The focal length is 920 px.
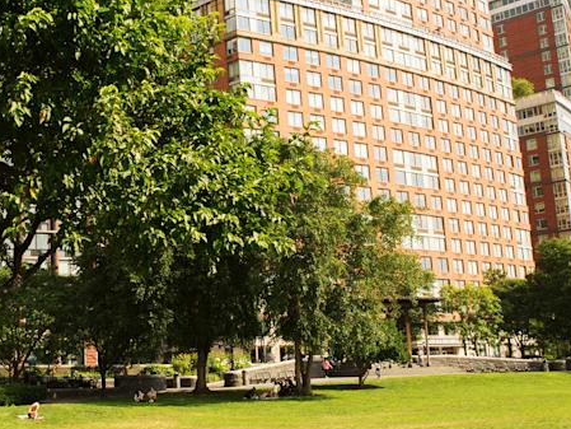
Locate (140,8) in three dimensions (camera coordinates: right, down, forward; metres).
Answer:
(-1.71, -2.45, 10.71)

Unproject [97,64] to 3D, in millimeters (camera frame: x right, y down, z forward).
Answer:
(-2183, -1751, 10500)

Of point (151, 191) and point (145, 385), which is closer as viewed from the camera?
point (151, 191)

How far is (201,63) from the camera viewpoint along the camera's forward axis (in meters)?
13.6

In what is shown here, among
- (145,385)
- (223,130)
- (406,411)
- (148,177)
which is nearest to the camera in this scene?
(148,177)

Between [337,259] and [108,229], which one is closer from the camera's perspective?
[108,229]

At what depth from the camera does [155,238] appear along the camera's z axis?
11280 millimetres

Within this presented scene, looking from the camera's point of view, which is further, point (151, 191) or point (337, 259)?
point (337, 259)

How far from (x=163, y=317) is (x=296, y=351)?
9.38 meters

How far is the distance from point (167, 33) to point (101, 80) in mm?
1642

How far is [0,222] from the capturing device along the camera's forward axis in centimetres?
1198

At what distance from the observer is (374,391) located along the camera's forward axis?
67480 mm

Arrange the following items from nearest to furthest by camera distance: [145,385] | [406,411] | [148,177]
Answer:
[148,177]
[406,411]
[145,385]

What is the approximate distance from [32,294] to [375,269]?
2409 centimetres

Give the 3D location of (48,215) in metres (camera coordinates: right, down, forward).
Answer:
(-2.99, 0.03, 11.45)

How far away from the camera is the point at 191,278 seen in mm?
55810

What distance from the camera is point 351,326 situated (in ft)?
186

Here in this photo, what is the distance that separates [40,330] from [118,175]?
6331cm

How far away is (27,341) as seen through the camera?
7179 cm

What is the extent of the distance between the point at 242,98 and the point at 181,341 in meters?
46.2

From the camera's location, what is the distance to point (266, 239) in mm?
12810

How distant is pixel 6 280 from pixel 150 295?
41182 mm

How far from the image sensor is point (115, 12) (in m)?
10.4
